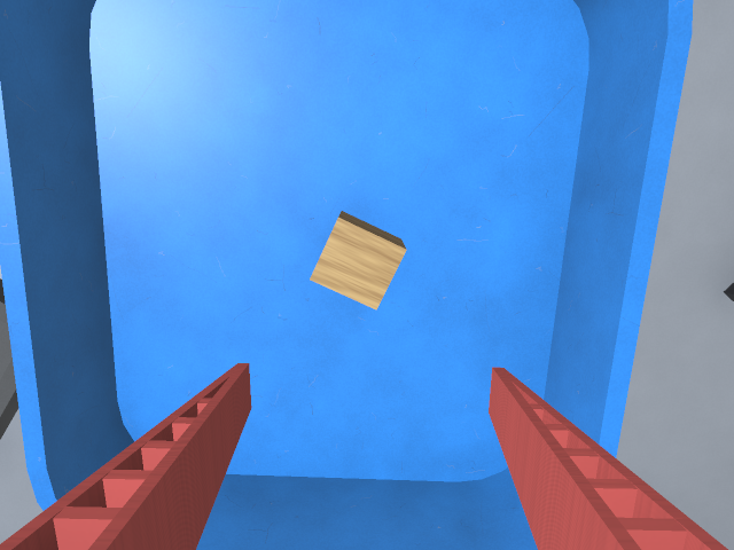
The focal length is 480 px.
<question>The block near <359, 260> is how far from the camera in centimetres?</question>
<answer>18.2</answer>
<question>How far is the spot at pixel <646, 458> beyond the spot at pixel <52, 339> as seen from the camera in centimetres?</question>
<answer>6.2</answer>
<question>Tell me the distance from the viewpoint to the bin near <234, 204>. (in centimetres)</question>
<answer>20.4</answer>
